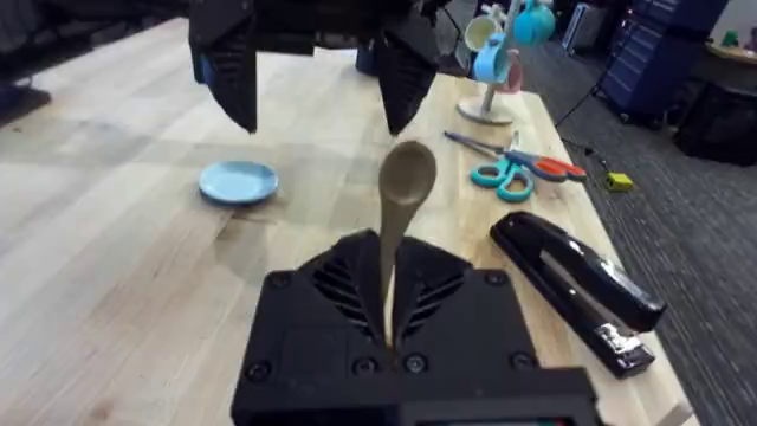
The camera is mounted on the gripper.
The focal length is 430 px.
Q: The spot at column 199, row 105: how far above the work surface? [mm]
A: 0 mm.
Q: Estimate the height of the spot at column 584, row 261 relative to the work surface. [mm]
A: 55 mm.
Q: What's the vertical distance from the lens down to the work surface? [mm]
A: 274 mm.
